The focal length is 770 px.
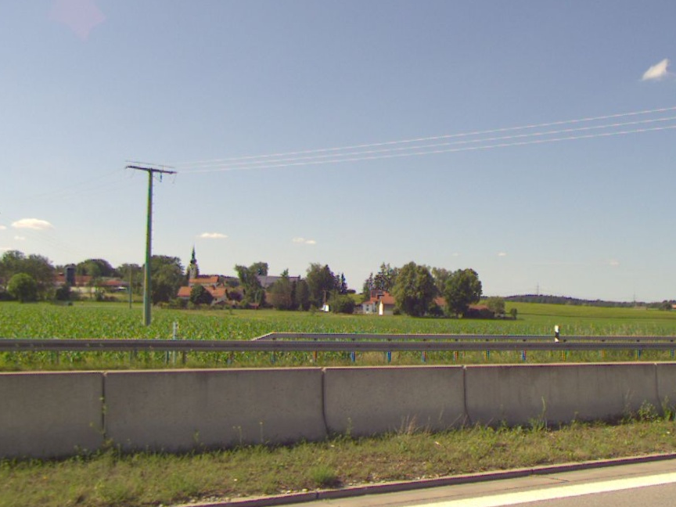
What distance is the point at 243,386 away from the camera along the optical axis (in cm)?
798

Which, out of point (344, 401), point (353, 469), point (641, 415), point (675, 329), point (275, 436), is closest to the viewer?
point (353, 469)

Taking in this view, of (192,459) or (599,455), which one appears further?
(599,455)

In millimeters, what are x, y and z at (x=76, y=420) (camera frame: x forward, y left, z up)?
(7160, 2422, -1492)

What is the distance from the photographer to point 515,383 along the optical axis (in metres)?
9.78

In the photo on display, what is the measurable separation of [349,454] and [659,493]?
2.90 metres

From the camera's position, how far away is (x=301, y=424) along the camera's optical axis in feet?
26.7

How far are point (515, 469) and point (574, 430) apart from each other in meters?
1.68

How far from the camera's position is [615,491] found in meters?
6.54

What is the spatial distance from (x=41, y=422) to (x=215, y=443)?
1.60 m

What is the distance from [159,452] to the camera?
718 cm

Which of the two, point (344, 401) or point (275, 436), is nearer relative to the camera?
point (275, 436)

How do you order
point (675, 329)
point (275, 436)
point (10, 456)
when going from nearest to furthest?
point (10, 456) → point (275, 436) → point (675, 329)

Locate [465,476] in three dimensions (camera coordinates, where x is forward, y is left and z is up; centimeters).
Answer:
(733, -125, -209)

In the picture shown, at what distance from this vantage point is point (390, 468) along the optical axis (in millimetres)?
7219

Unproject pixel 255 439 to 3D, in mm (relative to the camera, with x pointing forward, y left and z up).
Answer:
(7757, 837, -1816)

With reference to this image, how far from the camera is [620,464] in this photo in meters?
7.81

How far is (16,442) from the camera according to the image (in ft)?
22.3

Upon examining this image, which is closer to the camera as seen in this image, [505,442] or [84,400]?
[84,400]

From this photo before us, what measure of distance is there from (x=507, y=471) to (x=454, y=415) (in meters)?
1.43

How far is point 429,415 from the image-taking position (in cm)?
889

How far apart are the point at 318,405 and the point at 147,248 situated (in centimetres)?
5393

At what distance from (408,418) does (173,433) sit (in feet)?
8.81
